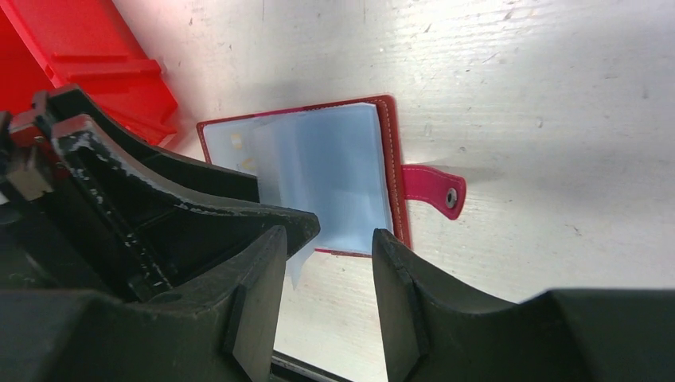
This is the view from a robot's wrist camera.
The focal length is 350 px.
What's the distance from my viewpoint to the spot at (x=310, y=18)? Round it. about 20cm
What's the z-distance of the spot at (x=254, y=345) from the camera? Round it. about 9cm
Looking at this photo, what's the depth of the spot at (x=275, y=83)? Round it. about 23cm
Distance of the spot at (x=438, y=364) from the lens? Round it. about 6cm
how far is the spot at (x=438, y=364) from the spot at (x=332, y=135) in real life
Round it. about 16cm
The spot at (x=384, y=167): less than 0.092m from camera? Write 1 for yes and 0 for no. 0
